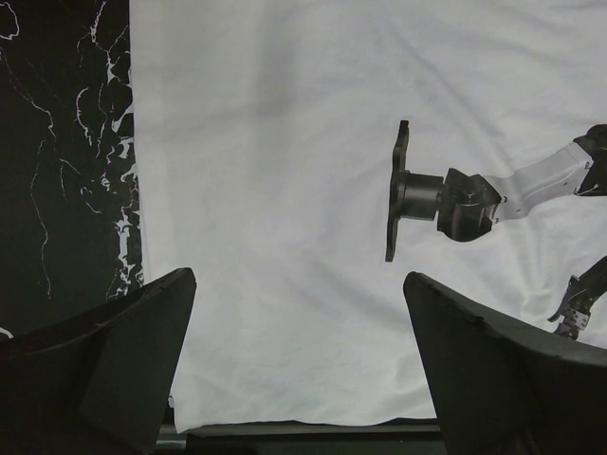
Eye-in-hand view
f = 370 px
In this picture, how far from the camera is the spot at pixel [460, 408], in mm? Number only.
100
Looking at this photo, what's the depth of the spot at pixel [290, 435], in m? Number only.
0.381
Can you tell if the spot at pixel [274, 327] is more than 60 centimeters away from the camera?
No.
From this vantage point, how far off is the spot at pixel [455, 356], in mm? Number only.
103
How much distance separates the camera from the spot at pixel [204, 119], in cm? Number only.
27.3
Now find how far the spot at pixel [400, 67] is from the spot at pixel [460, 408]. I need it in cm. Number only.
24.6
